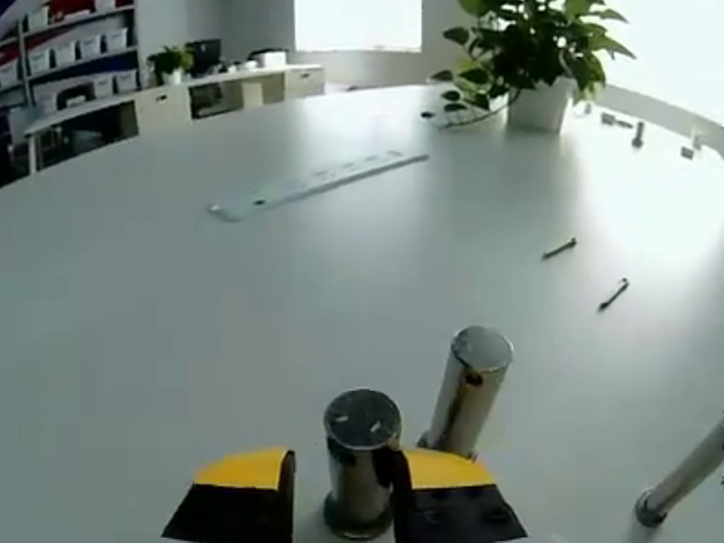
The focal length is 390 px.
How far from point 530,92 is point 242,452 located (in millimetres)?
807

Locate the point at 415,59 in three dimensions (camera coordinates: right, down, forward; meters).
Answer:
(0.459, -1.737, 2.847)

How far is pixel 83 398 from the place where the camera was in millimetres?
160

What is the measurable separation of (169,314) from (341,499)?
0.17 m

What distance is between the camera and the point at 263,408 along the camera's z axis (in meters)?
0.17

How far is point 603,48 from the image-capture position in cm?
58.3

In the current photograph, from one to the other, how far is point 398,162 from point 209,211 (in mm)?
246

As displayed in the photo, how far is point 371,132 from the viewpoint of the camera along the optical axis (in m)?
0.62

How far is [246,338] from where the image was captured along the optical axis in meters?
0.21

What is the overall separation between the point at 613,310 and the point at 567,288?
0.127 feet

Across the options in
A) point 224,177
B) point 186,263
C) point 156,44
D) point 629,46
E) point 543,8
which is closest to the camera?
point 186,263

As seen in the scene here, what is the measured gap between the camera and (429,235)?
31.4 centimetres

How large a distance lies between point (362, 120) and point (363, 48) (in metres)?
3.01

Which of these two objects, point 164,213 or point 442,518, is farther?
point 164,213

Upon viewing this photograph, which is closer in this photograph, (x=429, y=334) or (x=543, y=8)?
(x=429, y=334)

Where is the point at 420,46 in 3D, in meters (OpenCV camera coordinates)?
(0.477, -1.733, 2.633)

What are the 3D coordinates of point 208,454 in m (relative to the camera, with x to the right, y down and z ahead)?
(-0.065, 0.079, 0.145)

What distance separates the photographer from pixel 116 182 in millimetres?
455

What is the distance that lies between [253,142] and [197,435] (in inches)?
20.63

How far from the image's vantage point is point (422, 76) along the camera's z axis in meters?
2.87

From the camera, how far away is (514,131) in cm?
70.2

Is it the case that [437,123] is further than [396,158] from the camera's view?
Yes

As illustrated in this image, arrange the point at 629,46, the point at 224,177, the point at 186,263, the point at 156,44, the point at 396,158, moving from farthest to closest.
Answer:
1. the point at 156,44
2. the point at 629,46
3. the point at 396,158
4. the point at 224,177
5. the point at 186,263
